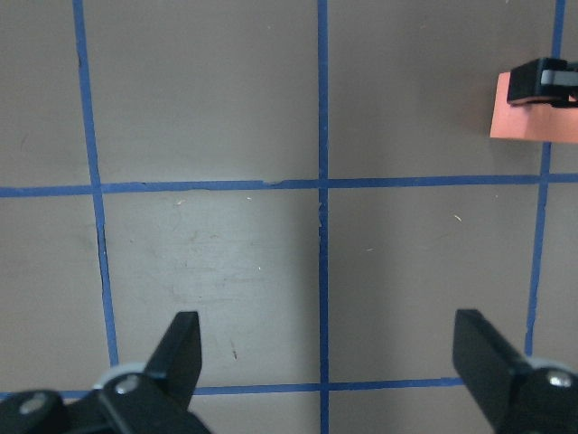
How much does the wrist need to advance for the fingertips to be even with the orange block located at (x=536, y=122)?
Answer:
About 9.4 in
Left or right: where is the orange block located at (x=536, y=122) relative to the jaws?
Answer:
Right
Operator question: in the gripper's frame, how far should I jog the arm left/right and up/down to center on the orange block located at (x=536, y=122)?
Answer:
Right by 7.7 in, up by 2.9 in
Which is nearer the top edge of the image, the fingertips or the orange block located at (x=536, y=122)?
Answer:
The orange block located at (x=536, y=122)
